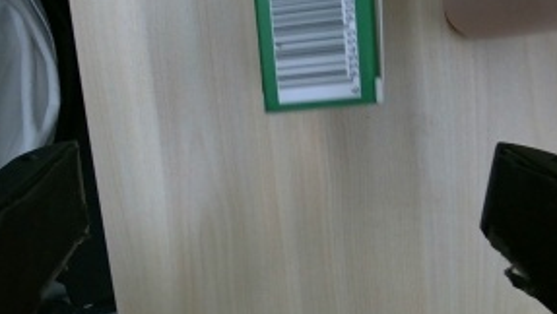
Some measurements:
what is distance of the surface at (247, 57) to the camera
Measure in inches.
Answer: The camera is separated from the surface at (247, 57) by 9.2 inches.
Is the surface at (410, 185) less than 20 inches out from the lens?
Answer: yep
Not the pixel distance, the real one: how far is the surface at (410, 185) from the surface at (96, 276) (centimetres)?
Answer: The 3D distance between the surface at (410, 185) and the surface at (96, 276) comes to 23.5 centimetres.
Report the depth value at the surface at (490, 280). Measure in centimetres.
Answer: Along the camera's viewing axis, the surface at (490, 280) is 25.9 centimetres out.
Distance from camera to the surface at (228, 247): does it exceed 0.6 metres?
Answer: nope
